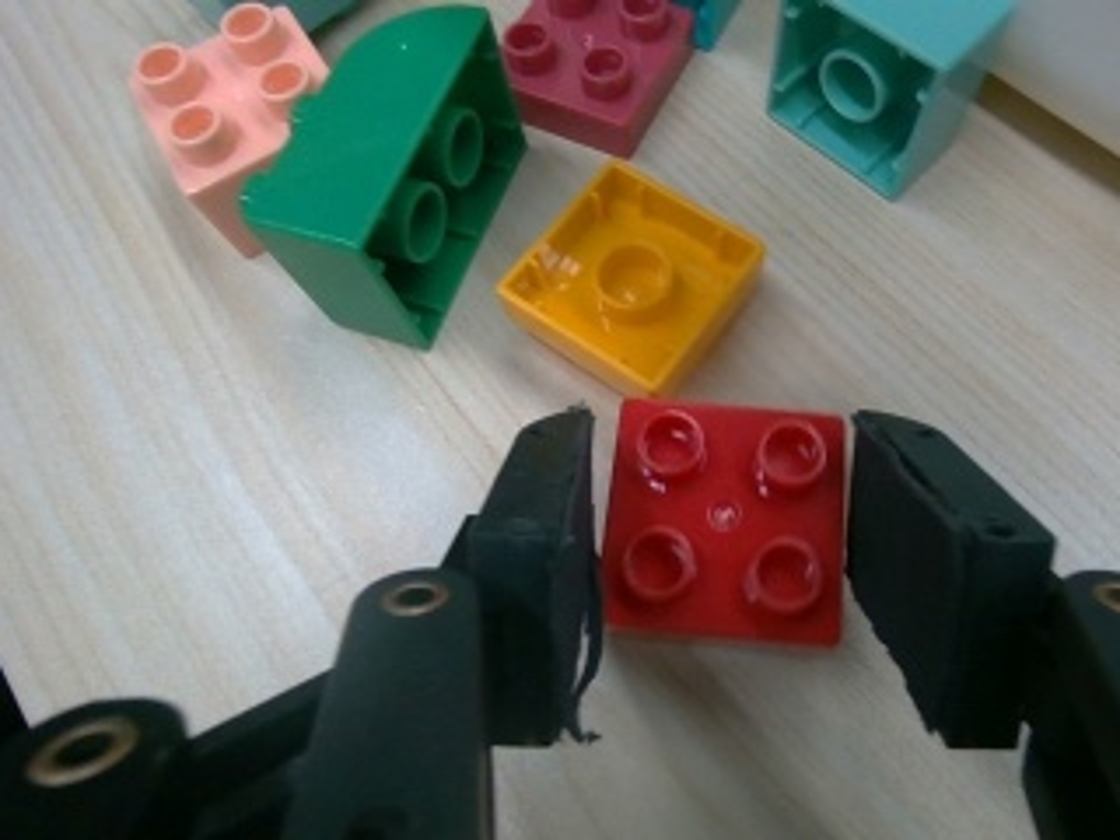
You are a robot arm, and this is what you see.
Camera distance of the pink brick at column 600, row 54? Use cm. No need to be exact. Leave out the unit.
14
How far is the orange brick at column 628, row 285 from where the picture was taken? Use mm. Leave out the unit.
128
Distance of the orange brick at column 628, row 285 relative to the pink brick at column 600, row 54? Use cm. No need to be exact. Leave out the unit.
5
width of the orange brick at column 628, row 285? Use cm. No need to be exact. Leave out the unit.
3
